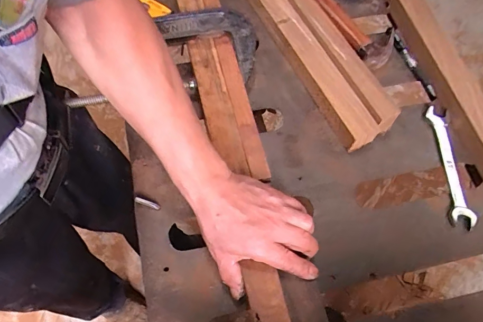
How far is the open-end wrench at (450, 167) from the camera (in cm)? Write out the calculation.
Edge pixels: (427, 107), (468, 230)
Physical size across the line of sight ≈ 18.1 cm
Size in the image = √((468 - 427)² + (230 - 107)²) = 130 px
Focal length ≈ 340 px
Depth = focal length × physical size / size in the image = 340 × 18.1 / 130 = 47.3 cm
